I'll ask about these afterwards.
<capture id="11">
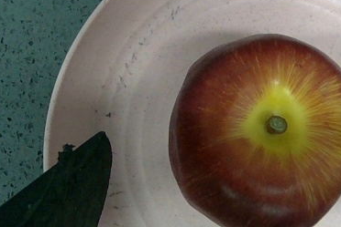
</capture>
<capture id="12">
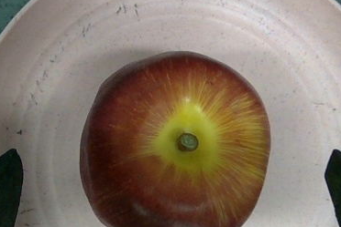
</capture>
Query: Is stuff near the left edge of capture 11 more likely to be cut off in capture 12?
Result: yes
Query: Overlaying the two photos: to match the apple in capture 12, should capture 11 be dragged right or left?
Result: left
